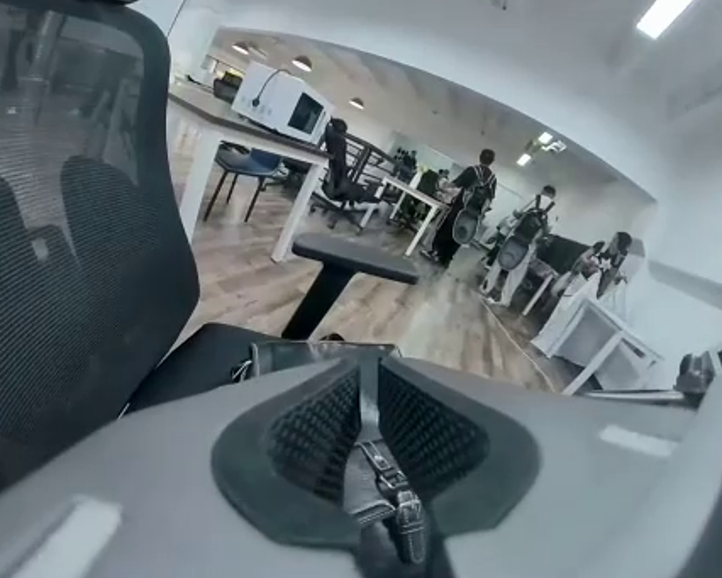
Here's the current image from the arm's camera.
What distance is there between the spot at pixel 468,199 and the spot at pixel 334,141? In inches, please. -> 76.7 inches
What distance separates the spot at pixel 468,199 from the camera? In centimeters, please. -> 305.5 centimeters
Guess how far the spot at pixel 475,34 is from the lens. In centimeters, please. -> 188.1 centimeters
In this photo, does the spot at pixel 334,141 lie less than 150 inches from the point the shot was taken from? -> yes
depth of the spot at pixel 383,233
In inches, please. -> 128.3 inches
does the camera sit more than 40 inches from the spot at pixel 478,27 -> yes
